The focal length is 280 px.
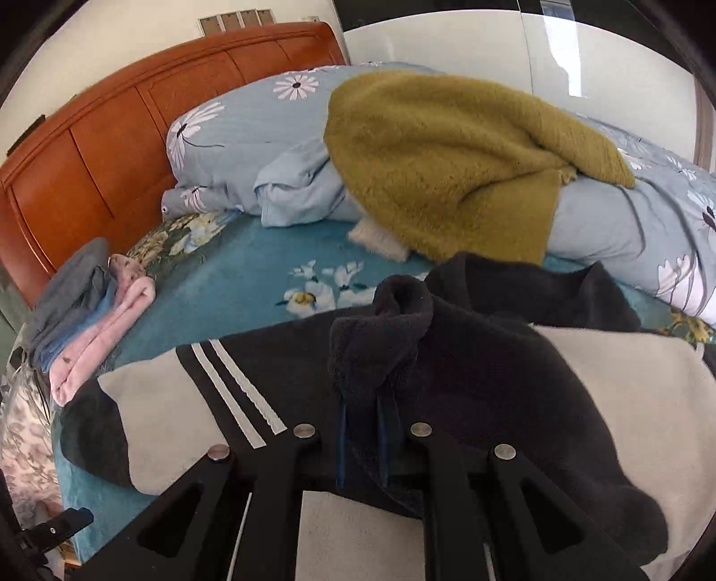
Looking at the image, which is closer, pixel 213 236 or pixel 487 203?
pixel 487 203

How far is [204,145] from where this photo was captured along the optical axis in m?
0.499

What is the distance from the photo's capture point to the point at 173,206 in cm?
61.9

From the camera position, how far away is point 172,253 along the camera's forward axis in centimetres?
50.1

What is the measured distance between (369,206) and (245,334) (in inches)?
7.00

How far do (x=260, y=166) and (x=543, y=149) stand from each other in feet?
1.452

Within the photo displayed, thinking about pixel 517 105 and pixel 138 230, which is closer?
pixel 517 105

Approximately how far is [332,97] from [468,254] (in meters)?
0.289

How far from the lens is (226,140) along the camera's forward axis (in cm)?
49.3

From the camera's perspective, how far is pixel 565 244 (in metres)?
0.211

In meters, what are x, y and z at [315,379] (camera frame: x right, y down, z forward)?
(-0.031, 0.053, 0.199)

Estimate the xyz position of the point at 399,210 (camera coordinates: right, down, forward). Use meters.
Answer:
(0.044, -0.099, 0.265)

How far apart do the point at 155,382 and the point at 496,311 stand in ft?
1.048

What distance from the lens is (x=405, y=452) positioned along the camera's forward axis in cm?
7.4

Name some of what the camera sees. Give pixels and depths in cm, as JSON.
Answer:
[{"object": "mustard sweater", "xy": [448, 166], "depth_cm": 24.3}]

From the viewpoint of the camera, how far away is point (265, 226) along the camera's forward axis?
16.53 inches

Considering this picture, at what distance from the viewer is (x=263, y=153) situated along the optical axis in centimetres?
43.2

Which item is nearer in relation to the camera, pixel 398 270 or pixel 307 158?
pixel 398 270
